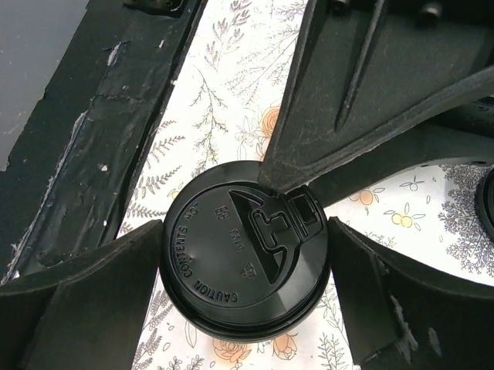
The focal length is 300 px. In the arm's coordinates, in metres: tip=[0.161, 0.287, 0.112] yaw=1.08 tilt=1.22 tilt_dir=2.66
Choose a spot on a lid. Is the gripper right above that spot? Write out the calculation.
Lid: at (244, 269)
Where the gripper would land: (244, 227)
Offset right in the picture ~ 0.001 m
Offset up in the picture ~ -0.021 m
Picture right, in the arm's axes = (cos(yaw), sin(yaw)) = (cos(1.08), sin(1.08)) = (0.471, 0.882)
Picture up, in the arm's axes = (-sin(yaw), cos(yaw)) = (-0.882, 0.471)
Move = offset right * picture right + offset up * picture up = 0.001 * (0.471, 0.882) + (-0.021) * (-0.882, 0.471) = (0.019, -0.009) m
Target = tip + move = (0.161, 0.287) + (0.019, -0.009) = (0.180, 0.278) m
Length of the move = sqrt(0.019**2 + (-0.009)**2) = 0.021 m
Lined up (within 0.02 m)? 0.021 >= 0.02, so no
